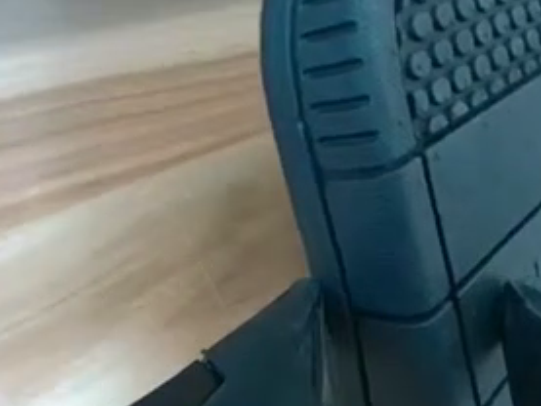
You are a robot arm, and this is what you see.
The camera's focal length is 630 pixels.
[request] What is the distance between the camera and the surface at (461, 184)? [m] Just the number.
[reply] 0.092
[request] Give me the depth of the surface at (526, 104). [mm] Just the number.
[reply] 102
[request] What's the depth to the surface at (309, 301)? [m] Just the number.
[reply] 0.094
